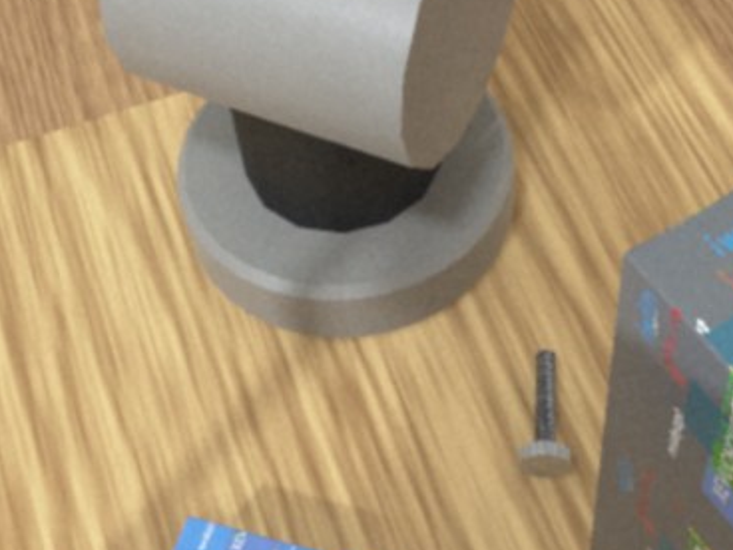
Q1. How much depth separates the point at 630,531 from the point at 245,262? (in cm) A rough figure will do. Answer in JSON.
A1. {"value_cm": 10}

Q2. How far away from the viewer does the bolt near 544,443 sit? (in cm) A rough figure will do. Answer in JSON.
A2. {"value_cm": 54}

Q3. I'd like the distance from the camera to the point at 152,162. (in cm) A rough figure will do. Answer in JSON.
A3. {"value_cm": 65}

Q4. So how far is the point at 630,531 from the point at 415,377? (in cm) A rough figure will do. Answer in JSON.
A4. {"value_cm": 13}

